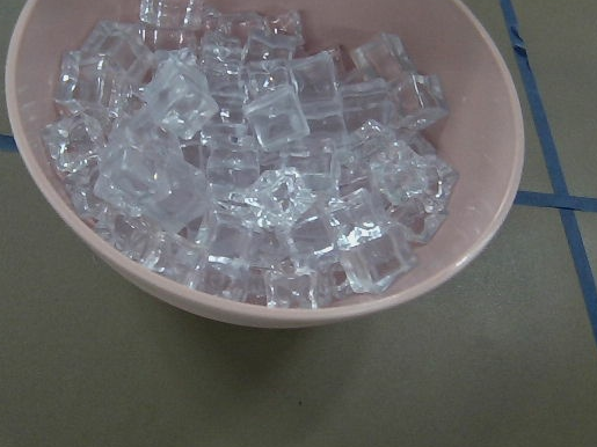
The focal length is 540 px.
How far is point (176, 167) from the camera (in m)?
0.22
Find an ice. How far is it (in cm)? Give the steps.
Pixel: (275, 114)
Edges: (265, 94), (289, 141)
Size in pixels = √((289 − 265)² + (141 − 94)²) = 53 px
Actual size ≈ 2.4 cm
Depth = focal length × actual size ÷ size in pixels = 540 × 2.4 ÷ 53 = 24.5 cm
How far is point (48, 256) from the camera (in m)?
0.26
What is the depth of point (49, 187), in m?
0.17
